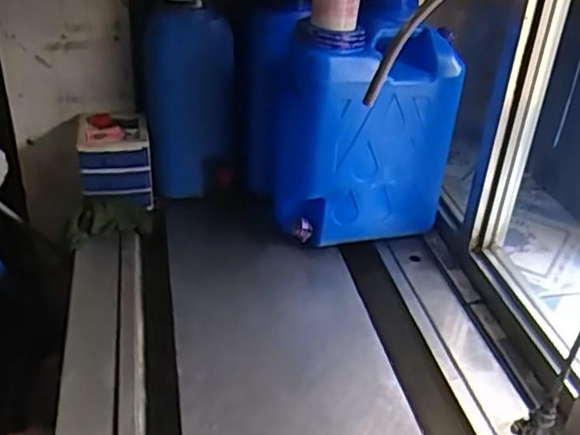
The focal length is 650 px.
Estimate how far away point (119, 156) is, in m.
1.295
